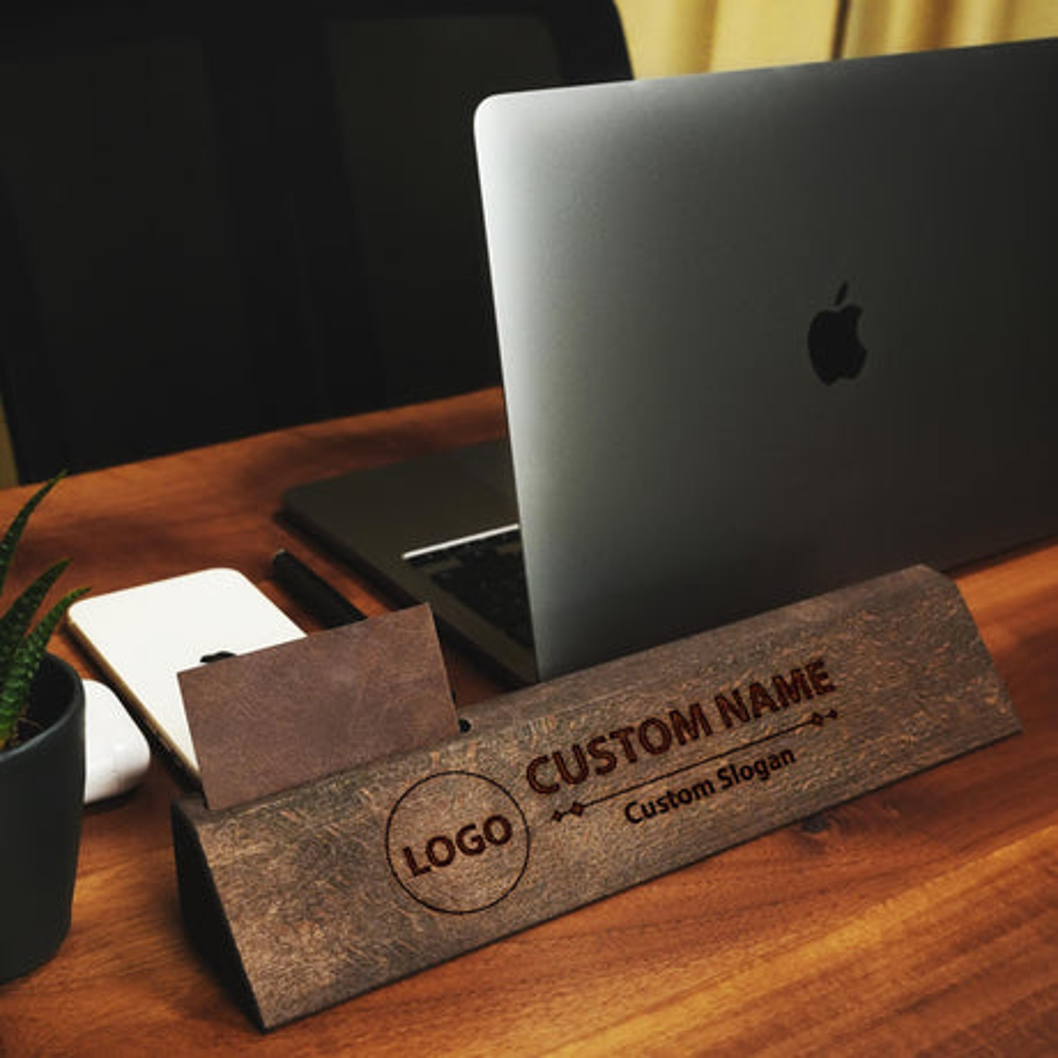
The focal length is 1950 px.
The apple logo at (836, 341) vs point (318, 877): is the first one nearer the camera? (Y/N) N
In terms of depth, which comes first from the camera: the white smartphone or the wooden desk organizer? wooden desk organizer
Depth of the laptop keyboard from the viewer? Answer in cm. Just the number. 79.7
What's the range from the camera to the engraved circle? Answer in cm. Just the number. 59.4
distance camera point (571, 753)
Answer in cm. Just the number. 61.4
